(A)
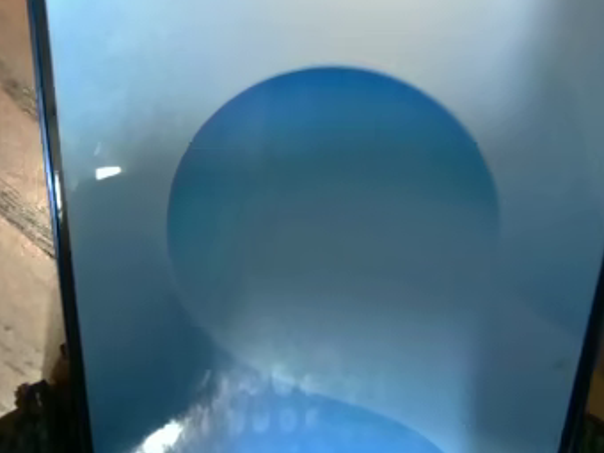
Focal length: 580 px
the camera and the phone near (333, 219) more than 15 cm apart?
no

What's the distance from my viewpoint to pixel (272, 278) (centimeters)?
8.1 cm

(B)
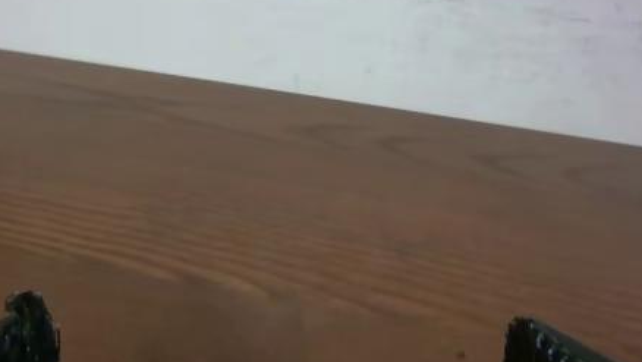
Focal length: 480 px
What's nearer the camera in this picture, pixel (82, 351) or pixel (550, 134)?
pixel (82, 351)

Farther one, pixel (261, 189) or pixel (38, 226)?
pixel (261, 189)

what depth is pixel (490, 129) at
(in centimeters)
60.2 cm

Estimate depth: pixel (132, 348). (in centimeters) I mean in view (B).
26.9 cm

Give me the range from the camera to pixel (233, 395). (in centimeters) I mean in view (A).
8.8 cm

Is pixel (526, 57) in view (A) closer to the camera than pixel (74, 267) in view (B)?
yes

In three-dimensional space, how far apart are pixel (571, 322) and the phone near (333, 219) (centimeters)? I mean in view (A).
3.8 cm

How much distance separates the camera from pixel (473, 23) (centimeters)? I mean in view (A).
7.0 cm

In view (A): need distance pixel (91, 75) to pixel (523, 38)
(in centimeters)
5.4 cm

